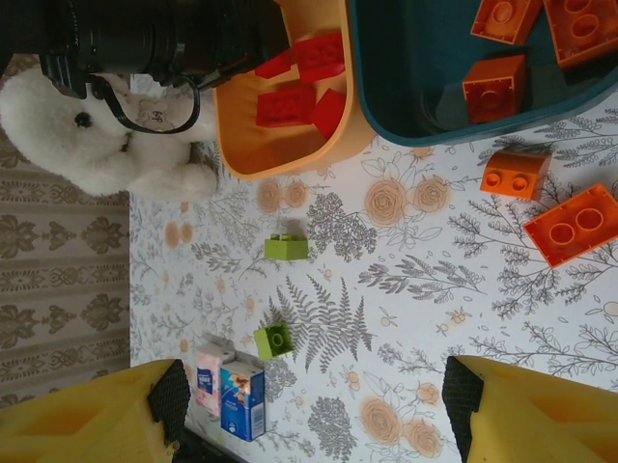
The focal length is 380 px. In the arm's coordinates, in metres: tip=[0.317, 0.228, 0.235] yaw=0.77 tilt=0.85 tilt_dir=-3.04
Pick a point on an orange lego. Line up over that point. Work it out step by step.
Orange lego: at (582, 224)
Spot straight below the gripper: (526, 291)
Offset right in the image ~ 0.036 m
Offset up in the image ~ 0.043 m
Image right, in the arm's axes = (cos(yaw), sin(yaw)) = (cos(0.77), sin(0.77)) = (0.718, 0.696)
Image up, in the arm's axes = (-sin(yaw), cos(yaw)) = (-0.696, 0.718)
Move = offset right * image right + offset up * image up = 0.036 * (0.718, 0.696) + 0.043 * (-0.696, 0.718) = (-0.004, 0.056) m
New position = tip + move = (0.317, 0.228) + (-0.004, 0.056) = (0.313, 0.284) m
Distance to move = sqrt((-0.004)**2 + 0.056**2) = 0.056 m
Lined up already (within 0.02 m)? 0.056 >= 0.02, so no
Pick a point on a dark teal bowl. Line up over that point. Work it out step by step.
Dark teal bowl: at (415, 47)
Spot straight below the gripper: (526, 291)
Offset right in the image ~ -0.069 m
Offset up in the image ~ 0.193 m
Image right, in the arm's axes = (cos(yaw), sin(yaw)) = (cos(0.77), sin(0.77)) = (0.718, 0.696)
Image up, in the arm's axes = (-sin(yaw), cos(yaw)) = (-0.696, 0.718)
Move = offset right * image right + offset up * image up = -0.069 * (0.718, 0.696) + 0.193 * (-0.696, 0.718) = (-0.184, 0.091) m
New position = tip + move = (0.317, 0.228) + (-0.184, 0.091) = (0.133, 0.319) m
Distance to move = sqrt((-0.184)**2 + 0.091**2) = 0.205 m
Lined up already (within 0.02 m)? 0.205 >= 0.02, so no
